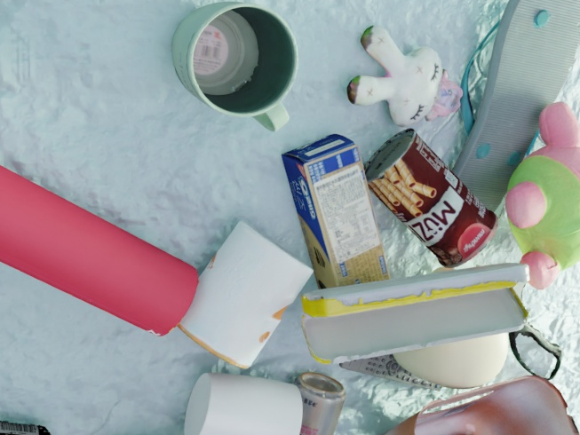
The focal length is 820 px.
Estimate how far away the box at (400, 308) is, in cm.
73.4
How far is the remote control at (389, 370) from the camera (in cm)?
85.7
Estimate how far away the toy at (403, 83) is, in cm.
75.1
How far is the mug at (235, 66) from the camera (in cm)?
64.5
